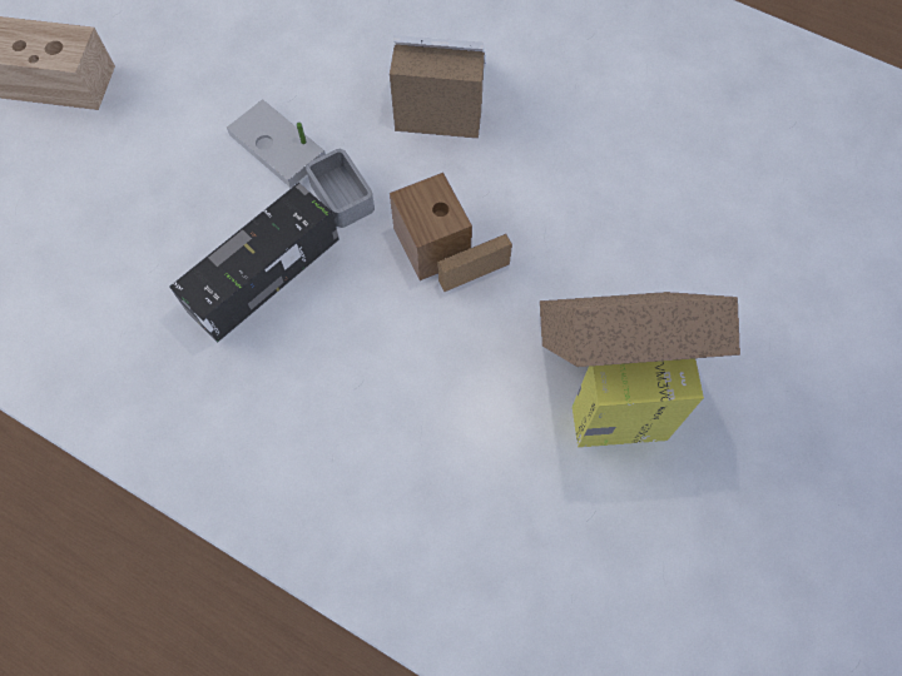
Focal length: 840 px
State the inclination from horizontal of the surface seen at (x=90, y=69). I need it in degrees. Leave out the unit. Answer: 90
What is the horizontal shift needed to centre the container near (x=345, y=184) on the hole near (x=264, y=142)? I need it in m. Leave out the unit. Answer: 0.11
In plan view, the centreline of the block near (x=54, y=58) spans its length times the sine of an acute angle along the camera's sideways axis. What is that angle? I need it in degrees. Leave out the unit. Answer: 82
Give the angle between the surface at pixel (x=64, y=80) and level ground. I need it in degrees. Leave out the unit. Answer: 90
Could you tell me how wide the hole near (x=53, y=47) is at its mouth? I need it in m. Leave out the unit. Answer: 0.02
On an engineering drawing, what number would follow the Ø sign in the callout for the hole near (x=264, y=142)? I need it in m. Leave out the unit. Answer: 0.02
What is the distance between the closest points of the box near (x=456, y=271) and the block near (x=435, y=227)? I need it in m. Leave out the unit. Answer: 0.01
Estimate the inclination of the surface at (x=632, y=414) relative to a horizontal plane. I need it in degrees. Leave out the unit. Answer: 90
